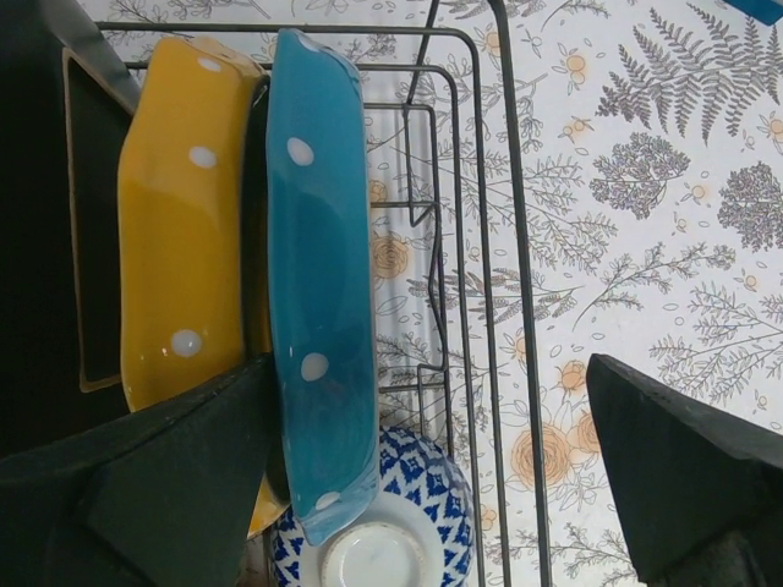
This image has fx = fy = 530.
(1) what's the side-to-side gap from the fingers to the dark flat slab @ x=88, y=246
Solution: 10.5 cm left
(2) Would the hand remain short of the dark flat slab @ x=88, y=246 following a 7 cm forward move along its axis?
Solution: No
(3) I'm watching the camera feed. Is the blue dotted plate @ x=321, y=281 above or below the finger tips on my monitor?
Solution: Above
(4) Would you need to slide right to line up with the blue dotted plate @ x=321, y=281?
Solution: No
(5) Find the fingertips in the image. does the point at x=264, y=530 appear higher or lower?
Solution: Lower
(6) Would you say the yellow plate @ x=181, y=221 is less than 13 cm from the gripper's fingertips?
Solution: Yes
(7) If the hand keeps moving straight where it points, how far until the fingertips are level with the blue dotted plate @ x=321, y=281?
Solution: 0.7 cm
